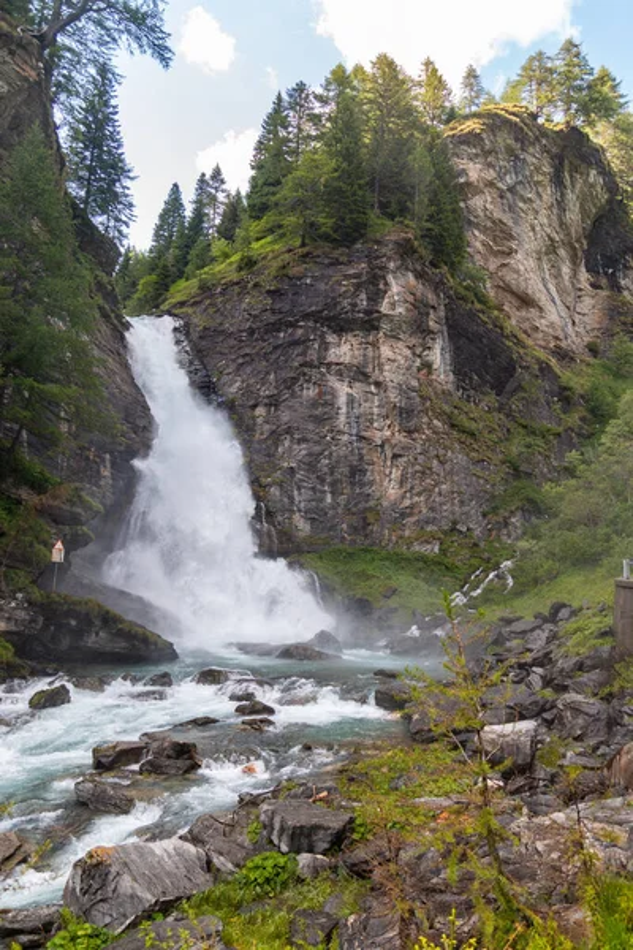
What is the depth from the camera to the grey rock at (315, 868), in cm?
579.7
